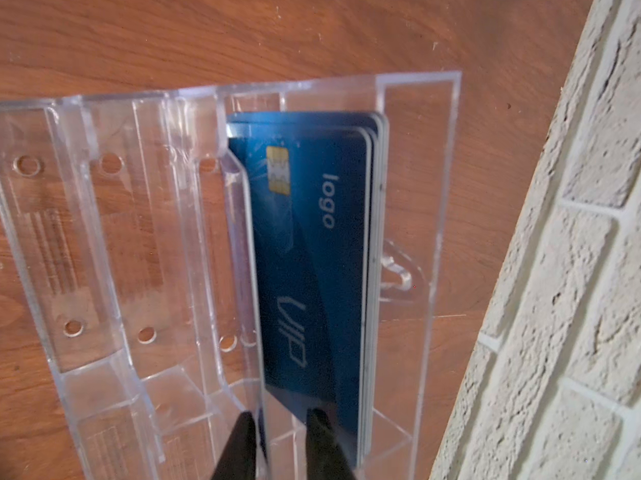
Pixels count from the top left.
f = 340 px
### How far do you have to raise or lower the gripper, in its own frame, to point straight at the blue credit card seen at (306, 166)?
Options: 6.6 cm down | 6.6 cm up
6.6 cm up

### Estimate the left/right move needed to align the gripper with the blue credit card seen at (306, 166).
0.4 cm right

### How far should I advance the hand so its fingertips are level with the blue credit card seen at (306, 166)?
1.6 cm

